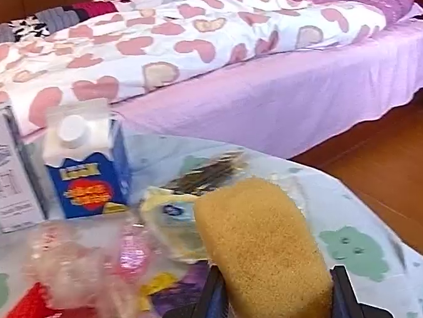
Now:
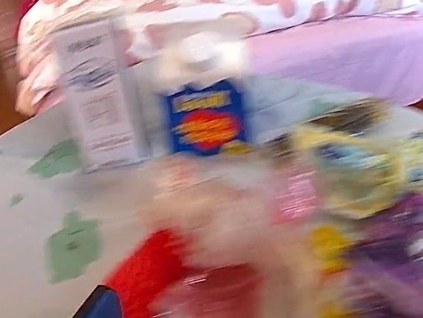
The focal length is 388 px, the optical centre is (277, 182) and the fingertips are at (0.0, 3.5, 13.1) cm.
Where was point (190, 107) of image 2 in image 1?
[72, 177]
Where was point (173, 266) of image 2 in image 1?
[41, 308]
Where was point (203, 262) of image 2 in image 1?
[55, 305]
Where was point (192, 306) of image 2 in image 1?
out of view
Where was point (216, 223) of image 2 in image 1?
[58, 277]
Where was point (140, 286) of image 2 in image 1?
out of view
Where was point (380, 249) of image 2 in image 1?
[193, 291]
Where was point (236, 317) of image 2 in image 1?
out of view
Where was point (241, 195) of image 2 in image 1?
[85, 253]
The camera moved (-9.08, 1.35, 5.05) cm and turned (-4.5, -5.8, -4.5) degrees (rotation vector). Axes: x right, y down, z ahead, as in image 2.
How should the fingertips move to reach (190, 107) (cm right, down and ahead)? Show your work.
Match in image 1: (72, 177)
Lens distortion: too large to triangulate
Depth by eye ~ 30.3 cm
Right of the camera ~ -7.0 cm
Down from the camera ~ -6.0 cm
Offset = (right, down, depth) - fingertips = (-7.0, -6.0, 30.3) - (0.0, 3.5, 13.1) = (-7.0, -9.5, 17.2) cm
Is that point where the fingertips would close? no
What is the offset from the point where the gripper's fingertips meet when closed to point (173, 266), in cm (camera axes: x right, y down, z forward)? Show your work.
Match in image 1: (41, 308)
Lens distortion: too large to triangulate
Depth by eye ~ 19.8 cm
Right of the camera ~ -5.6 cm
Down from the camera ~ 4.5 cm
Offset = (right, down, depth) - fingertips = (-5.6, 4.5, 19.8) - (0.0, 3.5, 13.1) = (-5.6, 1.0, 6.7) cm
Is that point where the fingertips would close? no
